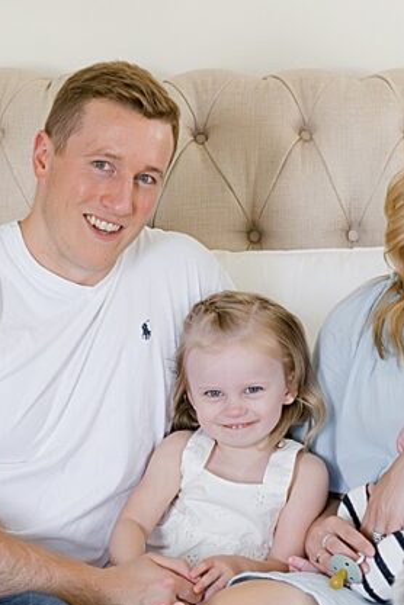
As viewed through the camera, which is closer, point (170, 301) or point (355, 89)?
point (170, 301)

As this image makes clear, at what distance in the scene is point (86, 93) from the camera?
2195mm

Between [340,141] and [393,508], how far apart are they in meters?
1.00

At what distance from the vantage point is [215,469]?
6.95ft

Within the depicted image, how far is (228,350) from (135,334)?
0.63ft

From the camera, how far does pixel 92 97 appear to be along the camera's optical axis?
7.16ft

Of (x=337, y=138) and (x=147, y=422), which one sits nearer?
(x=147, y=422)

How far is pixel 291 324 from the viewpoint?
2.15 metres

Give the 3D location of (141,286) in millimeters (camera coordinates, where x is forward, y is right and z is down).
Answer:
(2197, -103, -26)

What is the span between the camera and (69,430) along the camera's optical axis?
2.10 meters

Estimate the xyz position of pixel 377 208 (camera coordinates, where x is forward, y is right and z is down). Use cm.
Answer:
(261, 36, -19)

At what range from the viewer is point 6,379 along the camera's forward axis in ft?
6.82

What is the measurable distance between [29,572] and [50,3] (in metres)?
1.50

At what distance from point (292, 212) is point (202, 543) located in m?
0.81

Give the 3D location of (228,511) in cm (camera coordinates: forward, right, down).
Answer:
(209, 4, 35)

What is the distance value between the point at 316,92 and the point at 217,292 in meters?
0.62

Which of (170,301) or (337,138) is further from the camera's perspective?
(337,138)

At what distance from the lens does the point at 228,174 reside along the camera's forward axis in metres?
2.65

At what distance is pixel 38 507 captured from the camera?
2.07 meters

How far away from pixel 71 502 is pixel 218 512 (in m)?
0.24

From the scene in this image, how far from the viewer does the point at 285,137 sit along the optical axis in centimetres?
263
